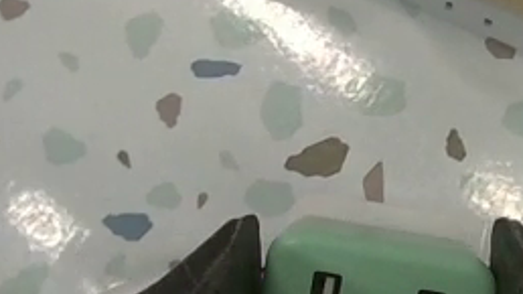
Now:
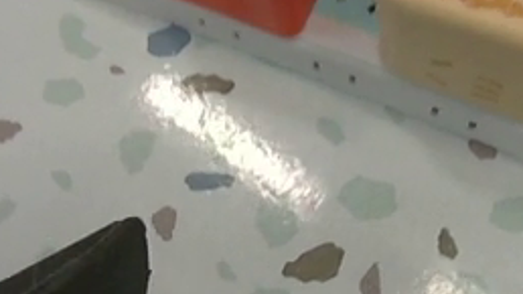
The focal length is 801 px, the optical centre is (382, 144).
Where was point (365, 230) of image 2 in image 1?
[372, 126]
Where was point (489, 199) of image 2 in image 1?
[503, 101]
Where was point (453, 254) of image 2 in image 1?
[460, 156]
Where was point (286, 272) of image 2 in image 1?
[289, 166]
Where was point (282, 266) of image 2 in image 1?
[285, 159]
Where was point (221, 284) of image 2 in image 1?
[224, 174]
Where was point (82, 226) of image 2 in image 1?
[87, 108]
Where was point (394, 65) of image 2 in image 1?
out of view
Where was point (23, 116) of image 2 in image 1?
out of view
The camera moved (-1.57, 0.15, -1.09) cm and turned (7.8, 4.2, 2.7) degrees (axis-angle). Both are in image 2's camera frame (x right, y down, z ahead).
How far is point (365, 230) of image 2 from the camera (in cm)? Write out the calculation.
Same point in image 1: (372, 126)
Lens distortion: small
With the camera's turn undone = (372, 126) rotated by (-7.8, -4.2, -2.7) degrees = (315, 237)
Parallax in x = 315 - 365 = -50 px
Pixels from centre = 315 - 382 = -67 px
Depth = (focal length * move right - pixels from centre * move ahead) / parallax = (801 * (-1.57) - (-67) * (-1.09)) / (-50) = (-1257.57 - 73.03) / (-50) = -1330.6 / (-50) = 26.6 cm
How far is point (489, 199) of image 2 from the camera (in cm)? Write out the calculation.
Same point in image 1: (503, 101)
Lens distortion: small
With the camera's turn undone = (503, 101) rotated by (-7.8, -4.2, -2.7) degrees = (444, 206)
Parallax in x = 444 - 489 = -45 px
Pixels from centre = 444 - 382 = 62 px
Depth = (focal length * move right - pixels from centre * move ahead) / parallax = (801 * (-1.57) - 62 * (-1.09)) / (-45) = (-1257.57 - (-67.58)) / (-45) = -1189.99 / (-45) = 26.4 cm
